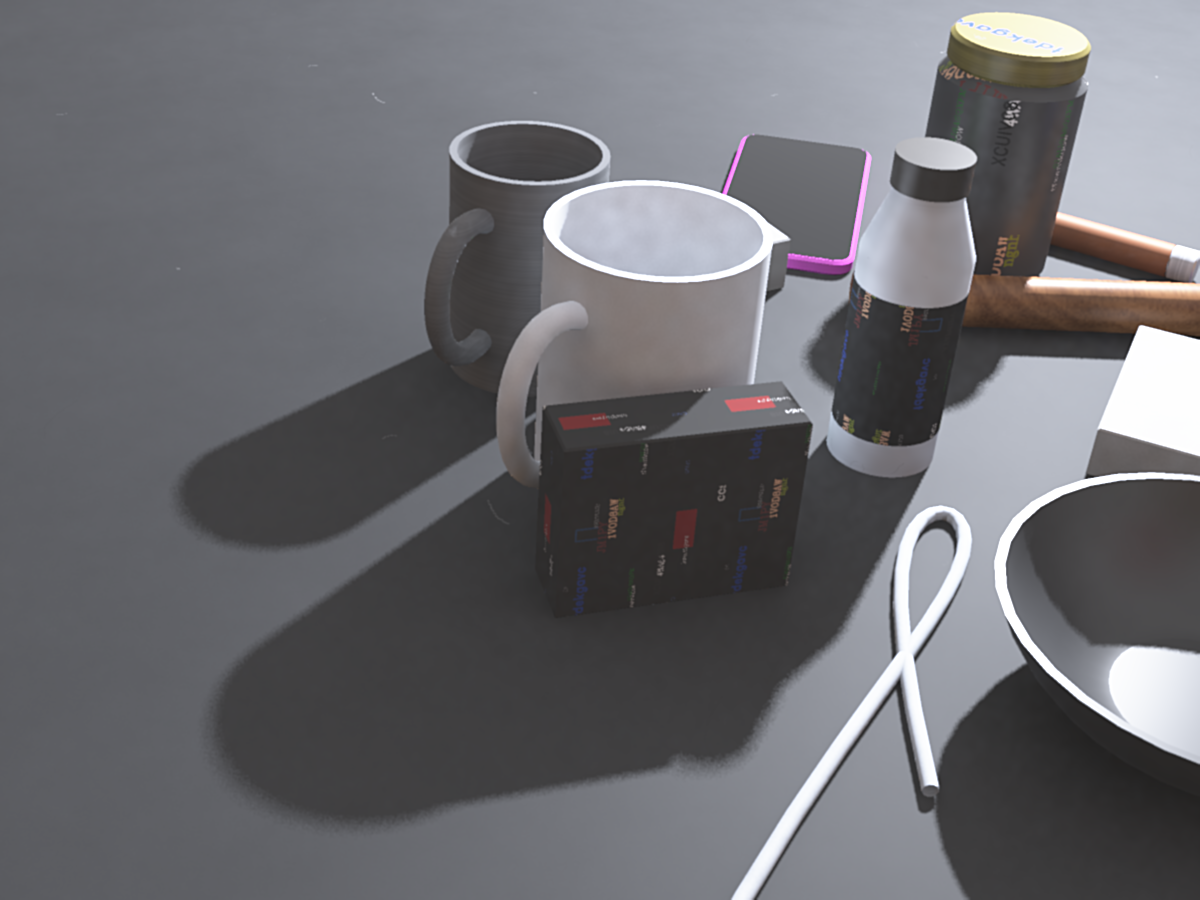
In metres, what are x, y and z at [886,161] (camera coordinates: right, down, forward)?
(0.167, -0.168, 0.903)

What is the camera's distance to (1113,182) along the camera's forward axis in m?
0.897

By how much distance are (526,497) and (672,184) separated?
0.435ft

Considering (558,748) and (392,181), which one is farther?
(392,181)

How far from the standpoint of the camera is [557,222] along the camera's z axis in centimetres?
57.1

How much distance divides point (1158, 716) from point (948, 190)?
199 mm

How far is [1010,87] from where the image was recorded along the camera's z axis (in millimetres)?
714

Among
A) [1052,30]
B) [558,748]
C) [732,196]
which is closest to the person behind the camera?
[558,748]

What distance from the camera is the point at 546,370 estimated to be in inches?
22.62

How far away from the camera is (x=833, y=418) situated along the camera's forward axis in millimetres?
636

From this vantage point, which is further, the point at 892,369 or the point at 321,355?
the point at 321,355

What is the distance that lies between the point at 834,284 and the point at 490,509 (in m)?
0.257

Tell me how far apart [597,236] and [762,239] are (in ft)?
0.226

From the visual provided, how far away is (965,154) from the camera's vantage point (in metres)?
0.576

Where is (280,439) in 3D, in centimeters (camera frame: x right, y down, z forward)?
(-12.9, -0.4, 62.6)

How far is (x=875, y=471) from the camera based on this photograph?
2.061ft

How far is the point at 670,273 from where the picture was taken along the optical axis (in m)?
0.612
